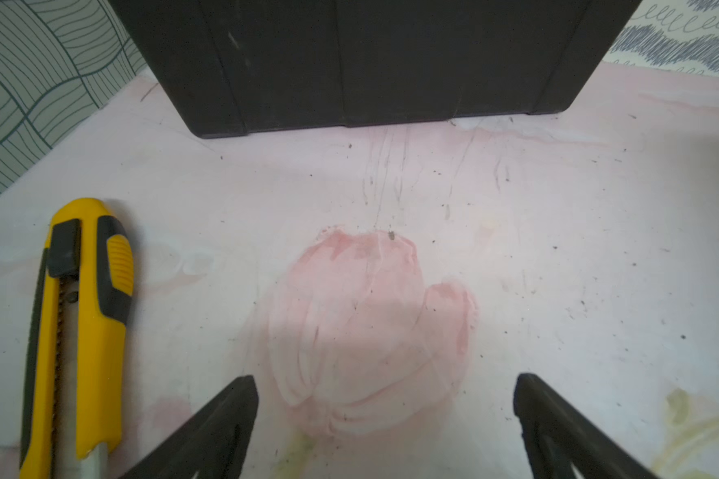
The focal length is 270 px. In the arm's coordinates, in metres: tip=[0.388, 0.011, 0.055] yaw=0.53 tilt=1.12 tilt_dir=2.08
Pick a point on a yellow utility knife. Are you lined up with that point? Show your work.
Yellow utility knife: pixel (88, 255)
Spot straight below the gripper: (382, 408)
Error right in the picture: about -0.152 m
Error up in the picture: about 0.060 m
Picture right, in the arm's axes = (cos(yaw), sin(yaw)) = (cos(0.53), sin(0.53)) = (0.863, 0.506)
Picture up, in the arm's axes = (-sin(yaw), cos(yaw)) = (-0.506, 0.863)
Move = error right * picture right + error up * picture up = -0.152 * (0.863, 0.506) + 0.060 * (-0.506, 0.863) = (-0.162, -0.025) m
Target = tip + move = (0.388, 0.011) + (-0.162, -0.025) = (0.226, -0.014) m
Length of the move = sqrt((-0.162)^2 + (-0.025)^2) = 0.164 m
Lined up (within 0.02 m)? 0.164 >= 0.02, so no
